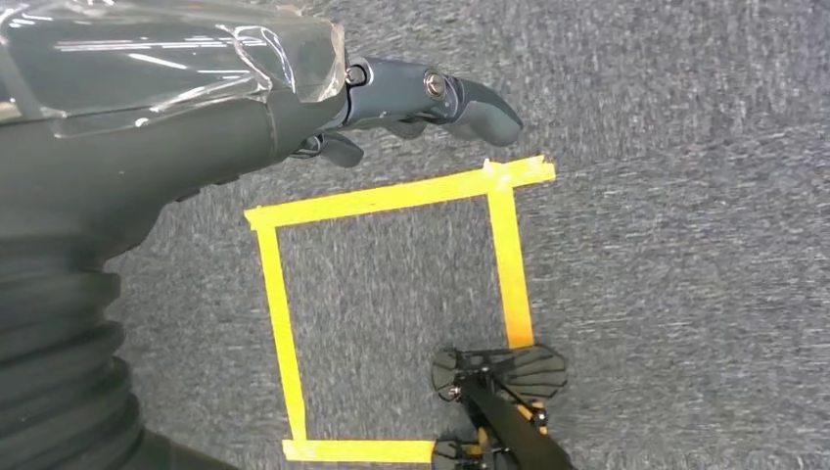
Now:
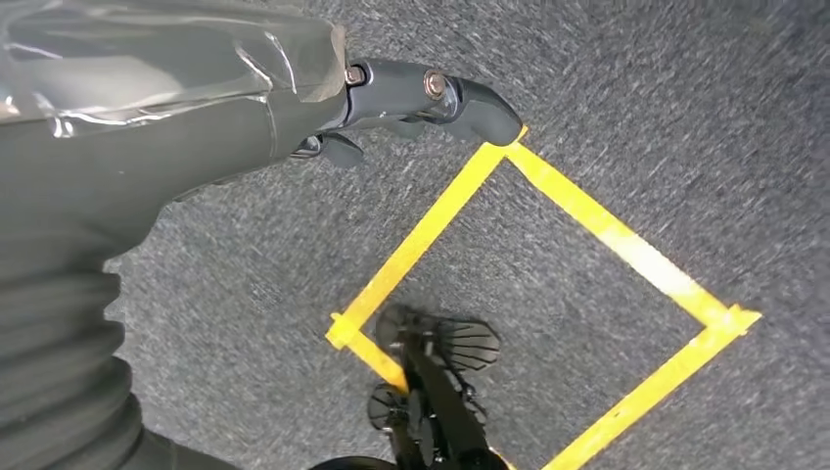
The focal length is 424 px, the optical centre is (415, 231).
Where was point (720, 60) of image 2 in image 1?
[718, 18]
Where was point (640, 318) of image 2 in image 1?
[717, 307]
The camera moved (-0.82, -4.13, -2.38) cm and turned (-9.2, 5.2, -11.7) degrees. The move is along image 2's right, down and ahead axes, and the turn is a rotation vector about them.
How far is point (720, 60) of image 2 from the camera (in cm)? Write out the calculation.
In image 1: (718, 18)
Lens distortion: small
Without the rotation = (718, 18) rotated by (9.2, -5.2, 11.7) degrees = (729, 9)
Disparity in y = 9 − 60 = -51 px
Pixels from centre = 9 − 231 = -222 px
Depth = (focal length × move down − pixels from centre × move ahead) / disparity = (424 × (-4.13) − (-222) × (-2.38)) / (-51) = (-1751.12 − 528.36) / (-51) = -2279.48 / (-51) = 44.7 cm
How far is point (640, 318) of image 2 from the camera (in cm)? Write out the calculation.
In image 1: (717, 307)
Lens distortion: small
Without the rotation = (717, 307) rotated by (9.2, -5.2, 11.7) degrees = (643, 287)
Disparity in y = 287 − 318 = -31 px
Pixels from centre = 287 − 231 = 56 px
Depth = (focal length × move down − pixels from centre × move ahead) / disparity = (424 × (-4.13) − 56 × (-2.38)) / (-31) = (-1751.12 − (-133.28)) / (-31) = -1617.84 / (-31) = 52.2 cm
